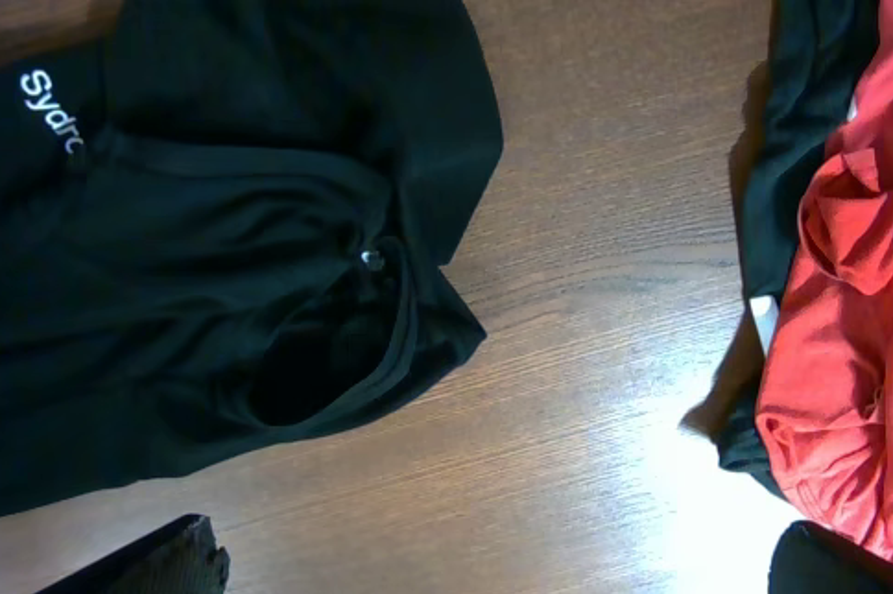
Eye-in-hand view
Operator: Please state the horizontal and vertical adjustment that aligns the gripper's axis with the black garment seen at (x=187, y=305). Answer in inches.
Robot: 6.0in left; 1.5in down.
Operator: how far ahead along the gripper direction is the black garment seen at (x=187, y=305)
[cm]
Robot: 19.8cm.
